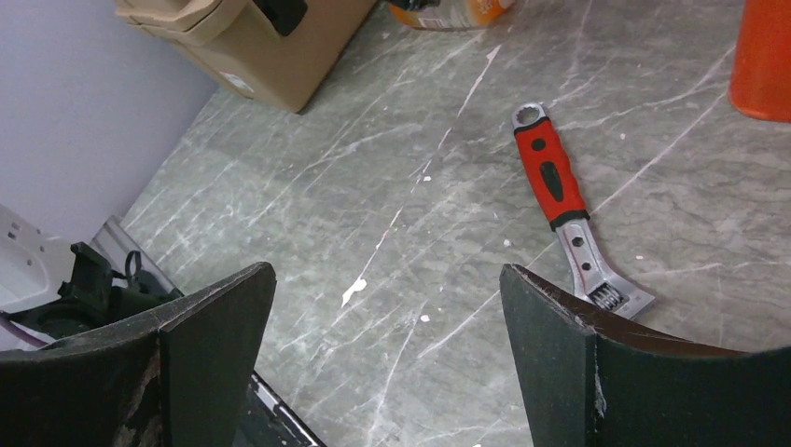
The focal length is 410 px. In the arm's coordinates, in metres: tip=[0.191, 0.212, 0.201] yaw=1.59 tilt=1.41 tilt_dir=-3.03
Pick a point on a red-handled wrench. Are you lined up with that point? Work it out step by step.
Red-handled wrench: at (603, 288)
Where the gripper would land if lowered vertically: (518, 361)
Gap right in the picture ≈ 0.067 m
Gap up in the picture ≈ 0.043 m
Picture right, in the arm's axes = (cos(yaw), sin(yaw)) = (cos(1.59), sin(1.59)) = (-0.019, 1.000)
Picture up, in the arm's axes = (-sin(yaw), cos(yaw)) = (-1.000, -0.019)
Move = gap right × picture right + gap up × picture up = 0.067 × (-0.019, 1.000) + 0.043 × (-1.000, -0.019) = (-0.044, 0.066) m
Goal = tip + move = (0.191, 0.212) + (-0.044, 0.066) = (0.147, 0.278) m
Length of the move = √((-0.044)² + 0.066²) = 0.079 m
Lined up (within 0.02 m)? 0.079 ≥ 0.02, so no
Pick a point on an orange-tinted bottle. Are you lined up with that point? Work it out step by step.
Orange-tinted bottle: at (762, 65)
Where the gripper would land if lowered vertically: (518, 361)
Gap right in the picture ≈ 0.189 m
Gap up in the picture ≈ 0.154 m
Picture right, in the arm's axes = (cos(yaw), sin(yaw)) = (cos(1.59), sin(1.59)) = (-0.019, 1.000)
Picture up, in the arm's axes = (-sin(yaw), cos(yaw)) = (-1.000, -0.019)
Move = gap right × picture right + gap up × picture up = 0.189 × (-0.019, 1.000) + 0.154 × (-1.000, -0.019) = (-0.158, 0.186) m
Goal = tip + move = (0.191, 0.212) + (-0.158, 0.186) = (0.033, 0.398) m
Length of the move = √((-0.158)² + 0.186²) = 0.244 m
Lined up (within 0.02 m)? 0.244 ≥ 0.02, so no
